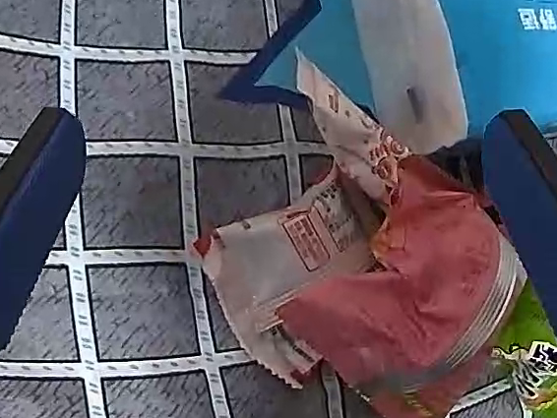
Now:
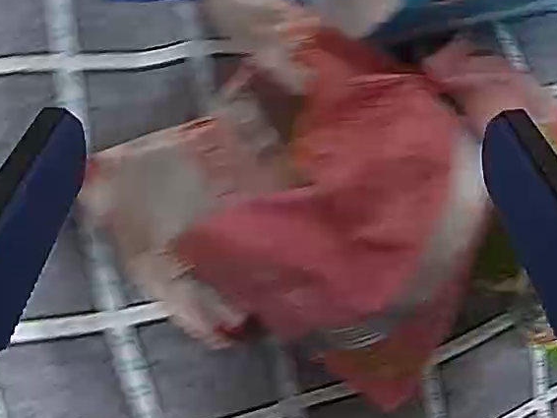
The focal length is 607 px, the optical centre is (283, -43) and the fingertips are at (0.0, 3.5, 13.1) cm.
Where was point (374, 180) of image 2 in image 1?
[437, 270]
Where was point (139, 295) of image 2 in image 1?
[230, 343]
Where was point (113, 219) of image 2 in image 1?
[219, 283]
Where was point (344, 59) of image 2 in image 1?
[419, 176]
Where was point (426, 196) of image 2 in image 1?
[474, 286]
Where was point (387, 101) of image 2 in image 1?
[450, 212]
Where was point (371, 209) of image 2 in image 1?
[432, 291]
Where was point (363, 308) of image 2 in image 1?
[419, 363]
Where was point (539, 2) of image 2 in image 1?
out of view
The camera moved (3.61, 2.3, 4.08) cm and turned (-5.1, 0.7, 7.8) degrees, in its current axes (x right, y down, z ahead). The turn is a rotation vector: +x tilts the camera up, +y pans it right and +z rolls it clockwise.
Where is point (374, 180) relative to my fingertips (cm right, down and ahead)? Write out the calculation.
In image 1: (437, 270)
Lens distortion: too large to triangulate
Depth ≈ 13.3 cm
Right of the camera ≈ 2.1 cm
Down from the camera ≈ 5.2 cm
Offset = (right, down, depth) − fingertips = (2.1, 5.2, 13.3) − (0.0, 3.5, 13.1) = (2.1, 1.7, 0.2) cm
Is that point where the fingertips would close? maybe
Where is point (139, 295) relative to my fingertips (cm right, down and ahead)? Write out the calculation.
In image 1: (230, 343)
Lens distortion: too large to triangulate
Depth ≈ 14.5 cm
Right of the camera ≈ -4.0 cm
Down from the camera ≈ 9.3 cm
Offset = (right, down, depth) − fingertips = (-4.0, 9.3, 14.5) − (0.0, 3.5, 13.1) = (-4.0, 5.8, 1.4) cm
Is that point where the fingertips would close? no
